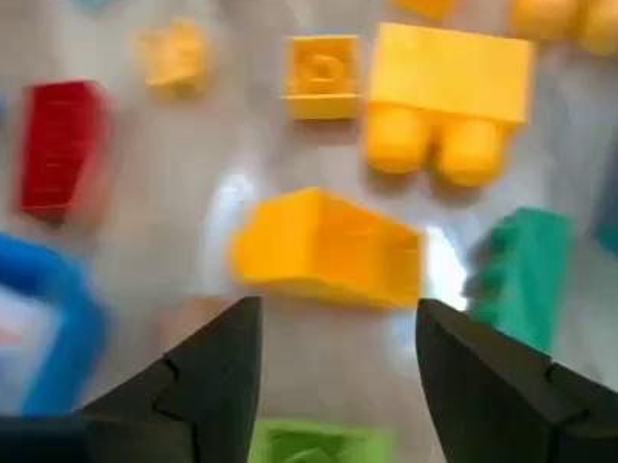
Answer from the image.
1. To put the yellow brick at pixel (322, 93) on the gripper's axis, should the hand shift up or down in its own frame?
To aim directly at the yellow brick at pixel (322, 93), the end effector must shift, in its own frame, up.
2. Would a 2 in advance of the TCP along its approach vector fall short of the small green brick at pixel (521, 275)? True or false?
True
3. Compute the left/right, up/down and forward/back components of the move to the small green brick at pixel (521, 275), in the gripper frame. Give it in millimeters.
In the end effector's own frame, reaching the small green brick at pixel (521, 275) takes a move of 72 mm right, 22 mm down and 69 mm forward.
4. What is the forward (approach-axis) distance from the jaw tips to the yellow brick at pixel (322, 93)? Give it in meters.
The yellow brick at pixel (322, 93) is 0.140 m ahead.
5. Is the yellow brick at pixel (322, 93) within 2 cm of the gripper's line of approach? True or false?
False
